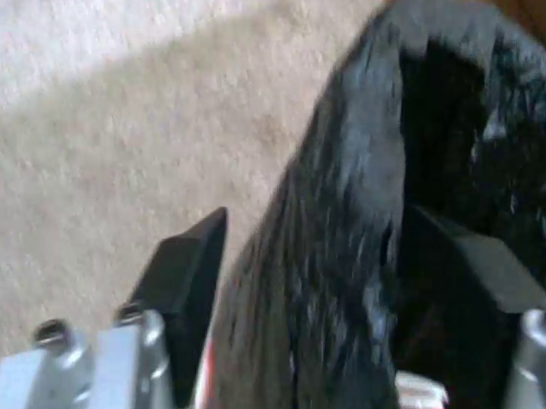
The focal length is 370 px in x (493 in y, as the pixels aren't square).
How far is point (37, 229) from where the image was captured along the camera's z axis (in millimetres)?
317

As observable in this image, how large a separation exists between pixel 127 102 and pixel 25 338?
188mm

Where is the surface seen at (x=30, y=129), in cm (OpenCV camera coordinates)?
(-21.6, -5.0, 33.8)

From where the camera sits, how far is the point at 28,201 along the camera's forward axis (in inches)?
12.60

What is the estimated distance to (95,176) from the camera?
34.9cm

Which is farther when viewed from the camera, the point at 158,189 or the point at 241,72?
the point at 241,72

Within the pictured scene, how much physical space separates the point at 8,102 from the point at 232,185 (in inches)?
8.21

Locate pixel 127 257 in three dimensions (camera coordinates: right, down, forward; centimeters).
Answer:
(-13.2, 3.6, 33.9)

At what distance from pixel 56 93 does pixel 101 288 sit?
0.487 ft

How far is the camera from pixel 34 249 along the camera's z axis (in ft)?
1.020

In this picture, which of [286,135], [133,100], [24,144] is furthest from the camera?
[286,135]

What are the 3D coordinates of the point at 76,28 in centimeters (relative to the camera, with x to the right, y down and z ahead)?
(-19.8, -13.3, 38.6)

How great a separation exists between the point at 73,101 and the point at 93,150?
42 mm

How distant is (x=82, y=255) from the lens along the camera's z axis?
324mm

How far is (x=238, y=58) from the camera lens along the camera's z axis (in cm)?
46.3

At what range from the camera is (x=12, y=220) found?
31.1 cm

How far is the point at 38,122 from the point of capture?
343 mm

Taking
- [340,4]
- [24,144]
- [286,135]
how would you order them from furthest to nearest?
[340,4] > [286,135] > [24,144]

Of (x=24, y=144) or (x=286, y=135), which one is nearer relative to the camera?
(x=24, y=144)

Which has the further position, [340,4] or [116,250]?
[340,4]

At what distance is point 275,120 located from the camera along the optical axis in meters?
0.458

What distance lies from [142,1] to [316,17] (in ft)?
0.807

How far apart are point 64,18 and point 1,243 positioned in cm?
18.3
